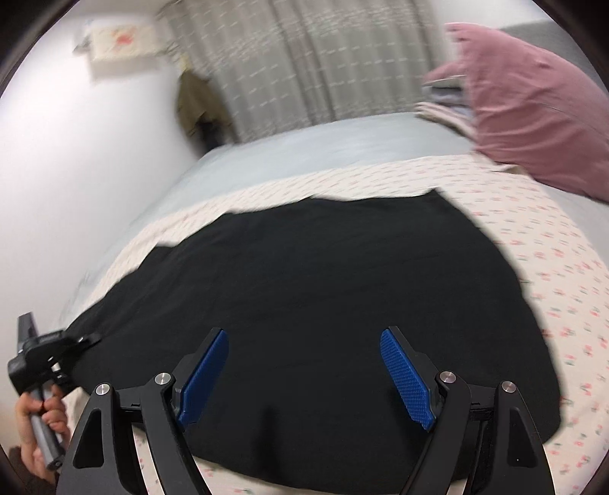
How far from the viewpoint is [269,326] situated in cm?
25.4

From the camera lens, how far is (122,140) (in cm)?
117.1

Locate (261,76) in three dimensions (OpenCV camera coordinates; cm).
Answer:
(-41.9, -181.6, 168.3)

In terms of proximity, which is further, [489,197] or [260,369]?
[489,197]

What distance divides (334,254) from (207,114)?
216.2cm

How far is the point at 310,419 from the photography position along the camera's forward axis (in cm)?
16.2

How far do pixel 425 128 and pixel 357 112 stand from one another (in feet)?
4.591

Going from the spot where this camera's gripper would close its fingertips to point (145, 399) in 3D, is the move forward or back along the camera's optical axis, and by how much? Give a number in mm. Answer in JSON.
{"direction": "back", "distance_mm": 76}

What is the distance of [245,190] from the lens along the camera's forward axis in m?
0.683

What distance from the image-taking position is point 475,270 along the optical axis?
21.5 centimetres

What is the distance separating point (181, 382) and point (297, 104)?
2423 mm

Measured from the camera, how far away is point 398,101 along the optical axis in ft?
5.714

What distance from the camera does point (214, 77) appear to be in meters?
1.668

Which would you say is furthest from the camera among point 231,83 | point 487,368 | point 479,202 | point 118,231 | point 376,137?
point 231,83

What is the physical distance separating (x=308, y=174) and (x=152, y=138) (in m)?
1.715

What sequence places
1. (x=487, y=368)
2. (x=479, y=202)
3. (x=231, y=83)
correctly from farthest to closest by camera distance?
(x=231, y=83) > (x=479, y=202) > (x=487, y=368)

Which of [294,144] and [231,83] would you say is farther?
[231,83]

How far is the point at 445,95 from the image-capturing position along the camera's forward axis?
0.635m

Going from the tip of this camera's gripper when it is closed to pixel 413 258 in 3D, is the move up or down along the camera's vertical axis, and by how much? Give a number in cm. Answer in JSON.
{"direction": "up", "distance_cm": 4.5}

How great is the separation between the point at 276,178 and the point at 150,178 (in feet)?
4.632

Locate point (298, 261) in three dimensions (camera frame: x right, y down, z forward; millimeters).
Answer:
(-9, -6, 323)

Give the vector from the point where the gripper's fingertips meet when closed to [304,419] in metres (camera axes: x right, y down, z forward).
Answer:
(-0.001, 0.090, 0.035)

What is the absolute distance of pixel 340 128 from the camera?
43.13 inches

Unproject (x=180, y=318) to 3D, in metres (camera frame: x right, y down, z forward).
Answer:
(-0.175, 0.075, 0.289)

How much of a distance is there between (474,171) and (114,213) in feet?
6.044

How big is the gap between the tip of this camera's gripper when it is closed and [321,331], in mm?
109
